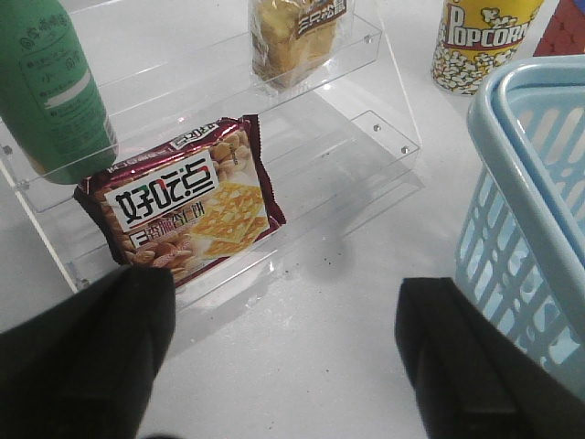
**Question:** If the image is read out row by row starting from the top, is the red-brown cracker packet at <184, 205> reached before the yellow popcorn cup at <482, 32>? Answer in JSON.
**Answer:** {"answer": "no"}

**Question:** If the red-brown cracker packet at <184, 205> should be pushed away from the yellow popcorn cup at <482, 32>, do the fingers go on its right or left side in the camera image? Answer in JSON.
**Answer:** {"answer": "right"}

**Question:** If a grasp were aimed at the exact centre of this view, on which side of the gripper would the yellow popcorn cup at <482, 32> be, left or right? Answer in JSON.
**Answer:** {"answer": "right"}

**Question:** Which of the red-brown cracker packet at <184, 205> or the yellow popcorn cup at <482, 32> would a wiper moving downward from the image's top border reach sooner? Answer in JSON.
**Answer:** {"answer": "the yellow popcorn cup"}

